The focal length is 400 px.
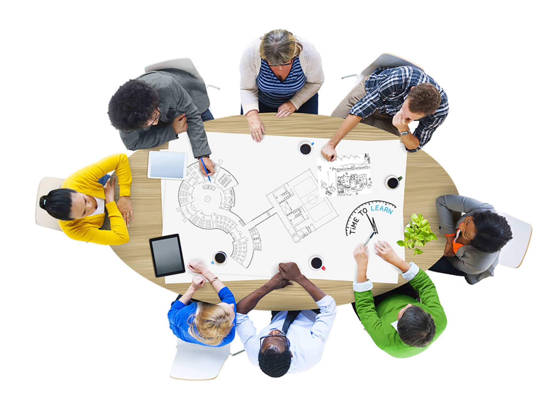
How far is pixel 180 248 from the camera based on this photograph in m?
2.72

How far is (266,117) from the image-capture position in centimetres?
278

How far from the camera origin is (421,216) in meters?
2.67

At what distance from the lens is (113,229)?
2.63m

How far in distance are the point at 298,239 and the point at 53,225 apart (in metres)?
1.60

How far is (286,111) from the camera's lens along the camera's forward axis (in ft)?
9.16

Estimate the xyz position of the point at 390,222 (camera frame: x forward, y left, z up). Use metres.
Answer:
(2.72, -0.77, -0.10)

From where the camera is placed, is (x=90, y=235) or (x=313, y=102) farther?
(x=313, y=102)

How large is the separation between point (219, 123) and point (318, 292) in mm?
1312

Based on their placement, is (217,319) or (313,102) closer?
(217,319)

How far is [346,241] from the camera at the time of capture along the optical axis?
2.72 meters

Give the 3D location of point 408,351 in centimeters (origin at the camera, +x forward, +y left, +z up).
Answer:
(255, -83, -91)

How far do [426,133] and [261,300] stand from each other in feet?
5.08

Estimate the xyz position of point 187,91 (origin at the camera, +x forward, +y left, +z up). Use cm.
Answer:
(283, 62, 81)

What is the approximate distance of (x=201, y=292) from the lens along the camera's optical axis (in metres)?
2.72

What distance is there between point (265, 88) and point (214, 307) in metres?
1.49

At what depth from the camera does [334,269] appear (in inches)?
107

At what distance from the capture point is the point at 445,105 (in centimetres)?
250

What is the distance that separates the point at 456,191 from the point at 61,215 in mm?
2495

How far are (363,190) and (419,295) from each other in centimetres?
81
